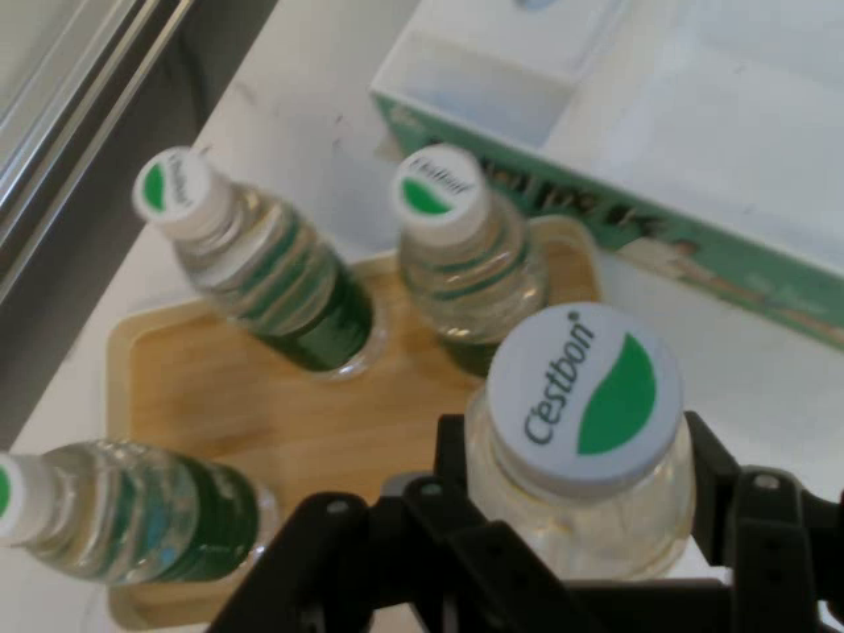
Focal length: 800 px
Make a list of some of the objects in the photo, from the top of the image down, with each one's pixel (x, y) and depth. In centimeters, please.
1. white and green box: [700, 143], 45.3 cm
2. wooden tray: [182, 379], 49.3 cm

